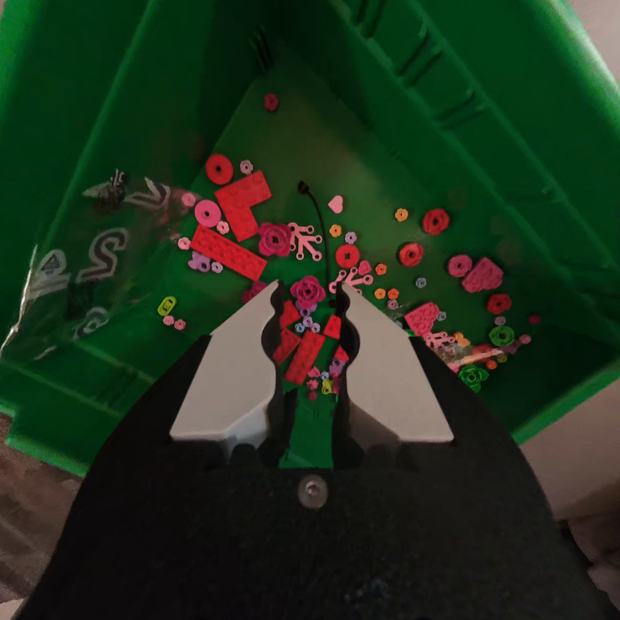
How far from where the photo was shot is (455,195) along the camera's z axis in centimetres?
14.7

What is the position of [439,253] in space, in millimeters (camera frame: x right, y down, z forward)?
(89, -39, 180)

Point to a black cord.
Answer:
(324, 228)

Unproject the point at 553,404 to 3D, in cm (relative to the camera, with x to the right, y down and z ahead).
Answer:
(16.2, 6.3, 17.3)

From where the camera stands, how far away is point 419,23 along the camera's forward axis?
0.262ft

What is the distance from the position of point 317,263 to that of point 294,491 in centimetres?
14.6

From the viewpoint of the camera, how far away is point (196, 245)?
17.0 cm

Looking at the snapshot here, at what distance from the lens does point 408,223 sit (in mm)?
172

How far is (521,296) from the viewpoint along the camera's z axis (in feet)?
0.634

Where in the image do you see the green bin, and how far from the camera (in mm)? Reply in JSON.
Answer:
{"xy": [436, 100], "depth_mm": 101}

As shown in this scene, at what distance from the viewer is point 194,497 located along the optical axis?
0.159ft

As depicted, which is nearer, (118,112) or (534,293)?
(118,112)

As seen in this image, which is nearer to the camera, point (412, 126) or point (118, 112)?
point (118, 112)

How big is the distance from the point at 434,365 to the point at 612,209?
0.082 metres

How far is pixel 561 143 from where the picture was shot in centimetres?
8.2

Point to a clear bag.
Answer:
(87, 241)

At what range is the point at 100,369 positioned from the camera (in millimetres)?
138

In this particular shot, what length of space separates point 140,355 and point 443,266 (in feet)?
0.685

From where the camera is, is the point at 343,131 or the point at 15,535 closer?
the point at 343,131

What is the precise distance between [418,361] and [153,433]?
0.252 ft
